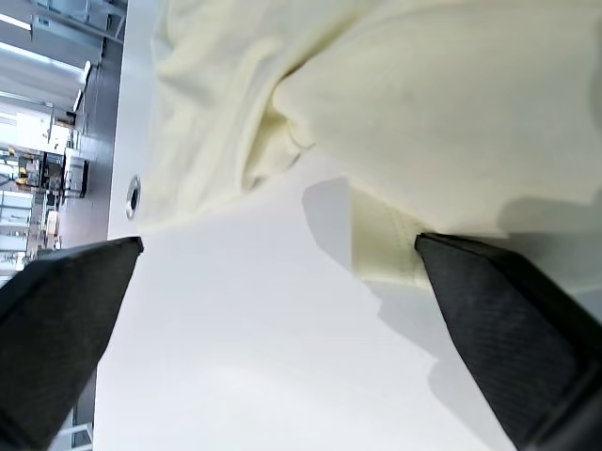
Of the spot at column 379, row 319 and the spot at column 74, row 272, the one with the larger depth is the spot at column 379, row 319.
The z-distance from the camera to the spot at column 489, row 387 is 2.5in.
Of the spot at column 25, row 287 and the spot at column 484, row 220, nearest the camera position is the spot at column 25, row 287.
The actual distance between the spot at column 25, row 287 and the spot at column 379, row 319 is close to 3.9in.
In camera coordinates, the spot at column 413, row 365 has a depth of 3.8in.
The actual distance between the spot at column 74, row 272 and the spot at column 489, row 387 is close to 3.9in.
